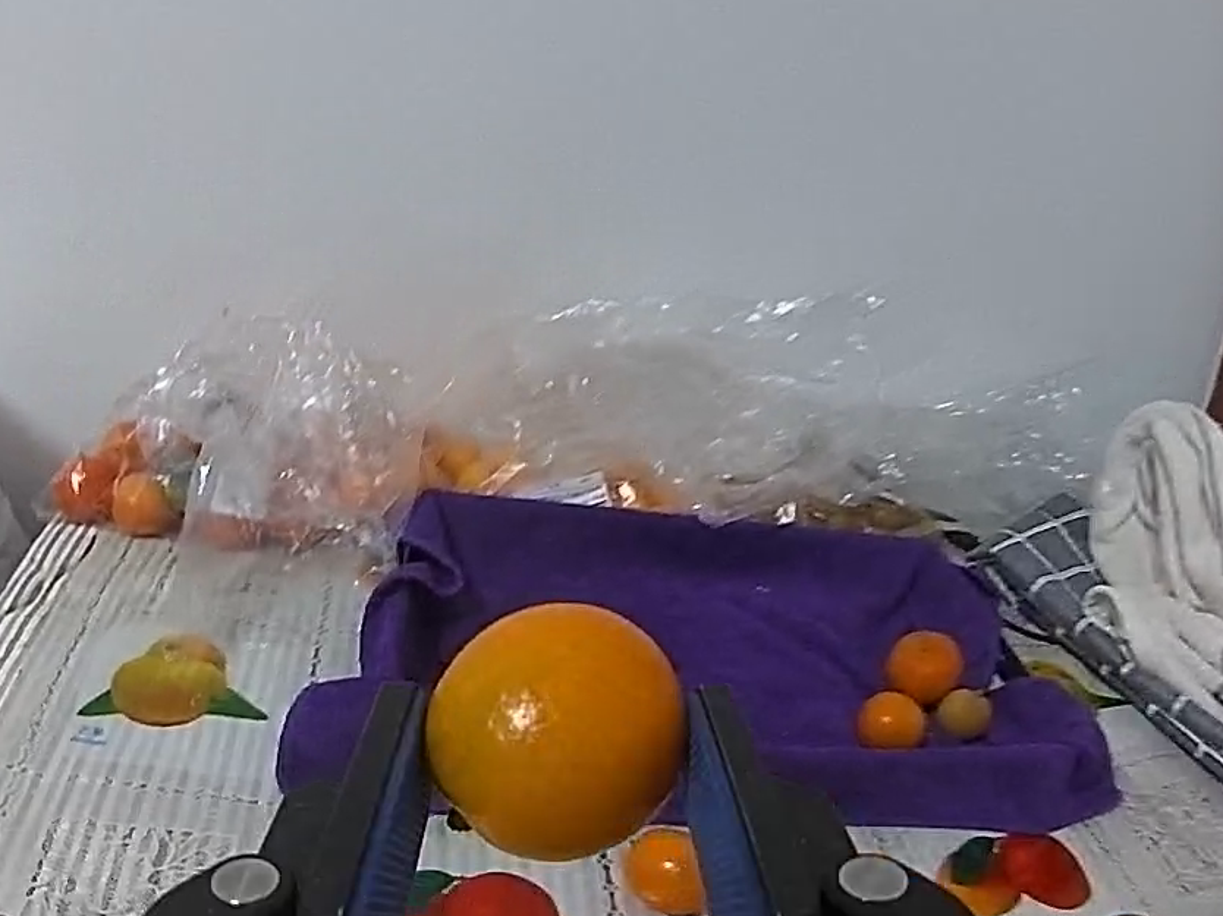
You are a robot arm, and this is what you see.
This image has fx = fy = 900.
The large orange near [556, 717]: how wide? -> That'd be about 33 mm.
how far away is the purple terry towel near [792, 617] from the camera in this shot -> The depth is 504 mm.
Tell me which of the large orange near [556, 717] and the round orange fruit near [890, 717] sits nearer to the lens. -> The large orange is nearer.
Quick check: how far is the small brown-green round fruit near [964, 710] from the large orange near [556, 717]? -> 378 mm or so.
